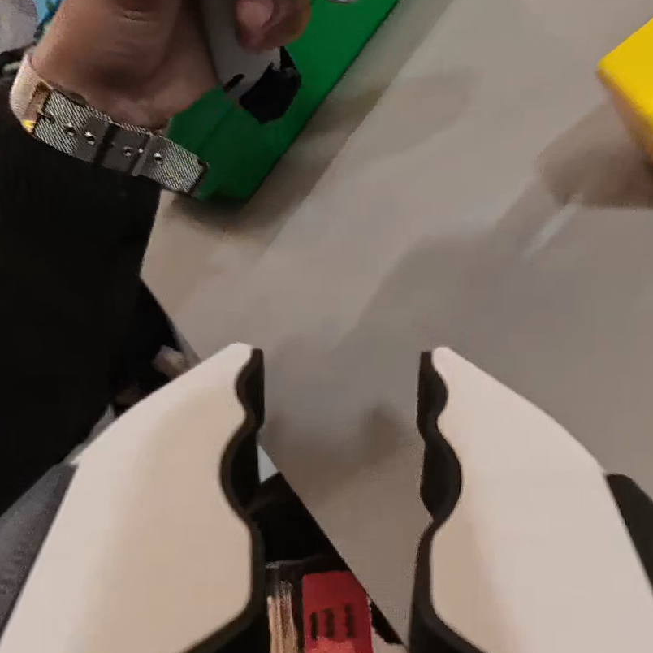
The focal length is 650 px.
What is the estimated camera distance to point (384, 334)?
28.4cm

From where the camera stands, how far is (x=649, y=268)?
0.207 meters

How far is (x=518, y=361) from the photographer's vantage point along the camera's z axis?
0.728ft

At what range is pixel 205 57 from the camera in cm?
28.3

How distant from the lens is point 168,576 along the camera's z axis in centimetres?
7.5

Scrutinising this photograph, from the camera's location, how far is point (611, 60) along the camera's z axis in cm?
21.1

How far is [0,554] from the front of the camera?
78 millimetres

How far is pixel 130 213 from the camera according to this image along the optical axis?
1.000 ft
